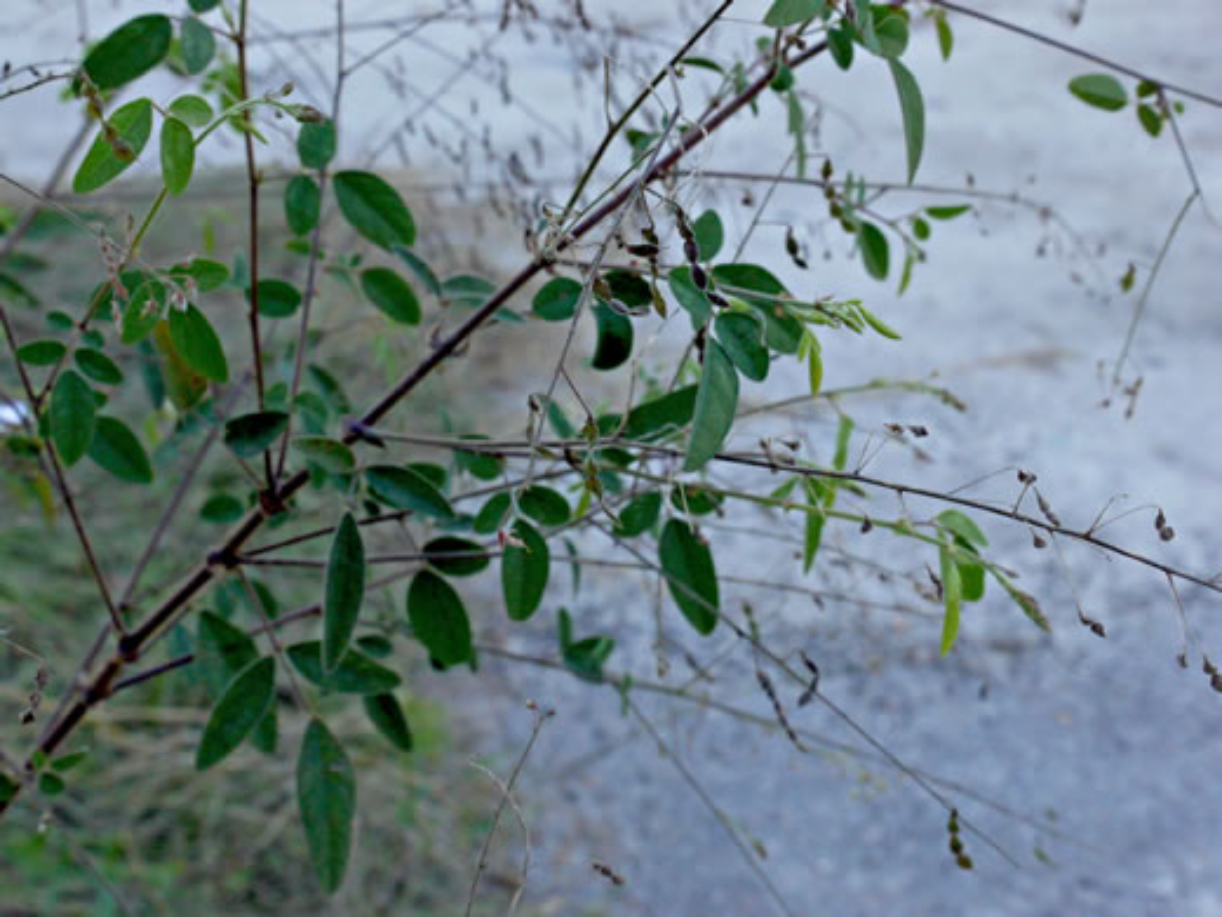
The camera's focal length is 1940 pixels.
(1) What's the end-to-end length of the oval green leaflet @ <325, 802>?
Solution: Roughly 3.8 cm.
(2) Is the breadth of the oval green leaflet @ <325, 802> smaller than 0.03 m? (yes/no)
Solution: Yes.
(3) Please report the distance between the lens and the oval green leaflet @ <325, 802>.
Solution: Roughly 43.4 cm.
